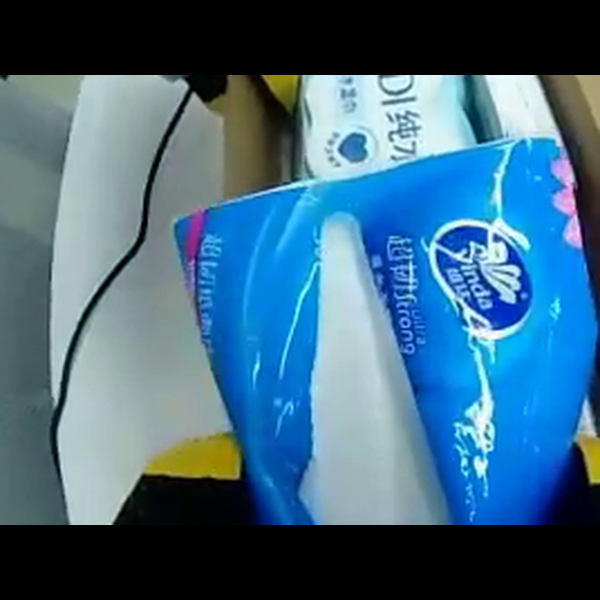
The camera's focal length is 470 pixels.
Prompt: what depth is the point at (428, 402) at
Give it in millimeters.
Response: 78 mm

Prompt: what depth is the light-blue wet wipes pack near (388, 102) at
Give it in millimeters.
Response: 203 mm

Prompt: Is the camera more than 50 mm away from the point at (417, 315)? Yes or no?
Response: Yes

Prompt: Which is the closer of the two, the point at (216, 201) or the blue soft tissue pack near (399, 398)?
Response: The blue soft tissue pack near (399, 398)

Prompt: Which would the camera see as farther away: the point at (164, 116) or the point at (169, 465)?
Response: The point at (164, 116)

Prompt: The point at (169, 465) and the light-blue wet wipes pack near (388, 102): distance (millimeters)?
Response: 180 mm

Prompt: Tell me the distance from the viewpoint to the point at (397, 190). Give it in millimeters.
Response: 80 mm

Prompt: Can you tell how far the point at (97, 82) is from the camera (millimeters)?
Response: 338 mm

